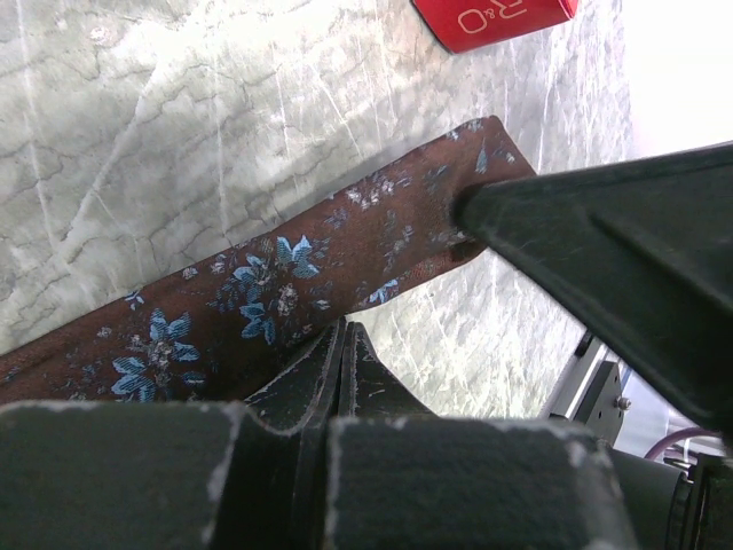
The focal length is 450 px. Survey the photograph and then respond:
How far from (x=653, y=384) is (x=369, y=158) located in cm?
11.0

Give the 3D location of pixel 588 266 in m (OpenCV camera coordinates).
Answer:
(0.057, -0.003, 0.114)

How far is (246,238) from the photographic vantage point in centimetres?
12.7

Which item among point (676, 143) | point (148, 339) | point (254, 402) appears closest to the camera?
point (254, 402)

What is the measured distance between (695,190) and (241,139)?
0.371 ft

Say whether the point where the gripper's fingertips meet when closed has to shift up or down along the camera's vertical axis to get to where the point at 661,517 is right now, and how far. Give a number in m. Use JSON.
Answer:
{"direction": "down", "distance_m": 0.122}

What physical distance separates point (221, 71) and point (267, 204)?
0.122 feet

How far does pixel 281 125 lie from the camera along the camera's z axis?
0.133m

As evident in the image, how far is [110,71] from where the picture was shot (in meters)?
0.100

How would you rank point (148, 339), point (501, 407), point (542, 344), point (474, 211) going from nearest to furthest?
point (148, 339) → point (474, 211) → point (501, 407) → point (542, 344)

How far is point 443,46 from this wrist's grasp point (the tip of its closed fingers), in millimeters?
126

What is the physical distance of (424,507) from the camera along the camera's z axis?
0.029 m

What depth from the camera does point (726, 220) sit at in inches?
3.83

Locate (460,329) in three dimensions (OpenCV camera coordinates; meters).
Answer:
(0.045, 0.024, 0.210)

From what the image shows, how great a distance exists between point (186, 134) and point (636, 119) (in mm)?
410

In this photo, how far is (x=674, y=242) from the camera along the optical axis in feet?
0.338

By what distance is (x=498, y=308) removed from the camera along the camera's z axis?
0.770ft

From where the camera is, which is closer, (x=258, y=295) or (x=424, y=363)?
(x=258, y=295)

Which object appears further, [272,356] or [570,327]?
[570,327]

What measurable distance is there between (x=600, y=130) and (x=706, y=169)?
264mm

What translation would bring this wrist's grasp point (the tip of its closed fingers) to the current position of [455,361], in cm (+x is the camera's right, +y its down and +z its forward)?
(4.8, 2.1, 5.9)

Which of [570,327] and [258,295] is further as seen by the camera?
[570,327]

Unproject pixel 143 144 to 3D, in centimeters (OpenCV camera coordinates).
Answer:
(-5.3, -3.2, 10.6)

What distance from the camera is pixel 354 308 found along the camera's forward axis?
13.7 cm

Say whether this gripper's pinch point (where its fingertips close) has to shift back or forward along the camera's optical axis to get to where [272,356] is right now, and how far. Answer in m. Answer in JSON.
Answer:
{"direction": "back", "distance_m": 0.028}

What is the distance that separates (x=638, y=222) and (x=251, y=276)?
96 millimetres

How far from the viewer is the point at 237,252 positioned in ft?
0.381
